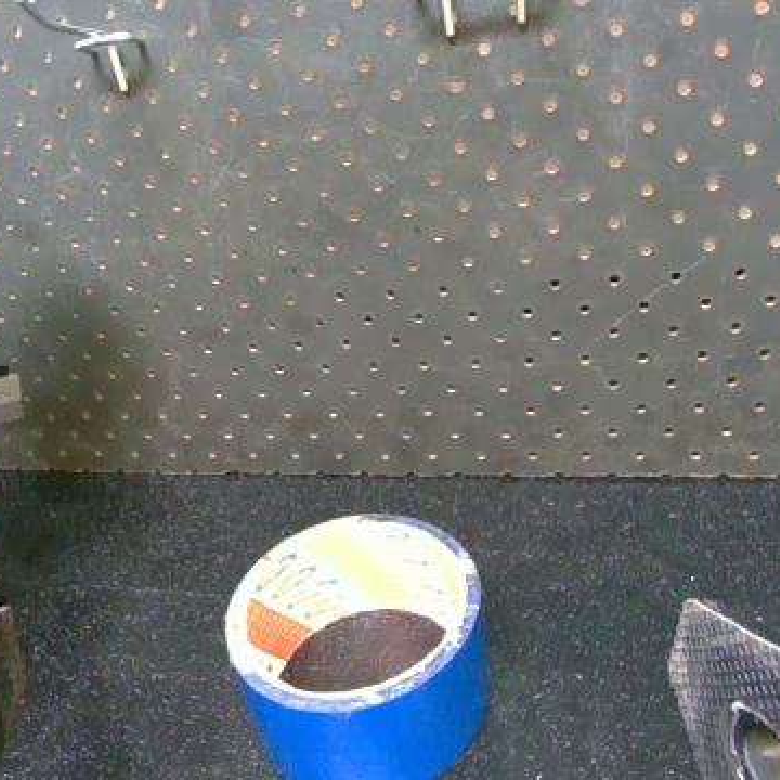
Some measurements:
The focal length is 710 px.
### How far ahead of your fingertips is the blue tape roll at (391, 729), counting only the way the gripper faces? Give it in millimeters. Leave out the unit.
72

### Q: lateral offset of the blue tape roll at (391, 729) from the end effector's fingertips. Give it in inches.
right 0.5

